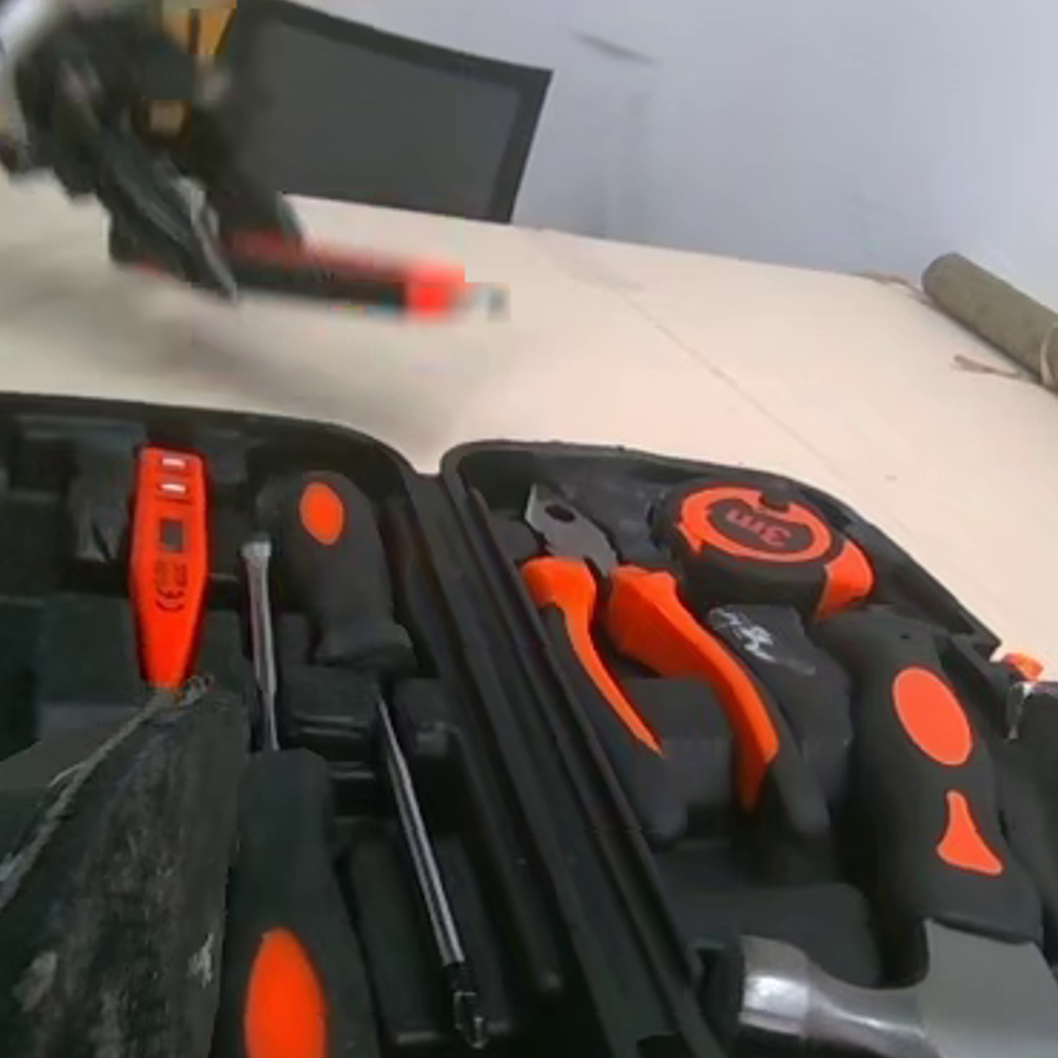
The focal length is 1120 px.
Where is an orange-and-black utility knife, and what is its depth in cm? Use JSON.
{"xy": [172, 480], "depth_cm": 29.7}
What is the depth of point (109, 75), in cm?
37.1
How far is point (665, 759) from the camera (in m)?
0.24
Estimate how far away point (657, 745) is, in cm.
24.6
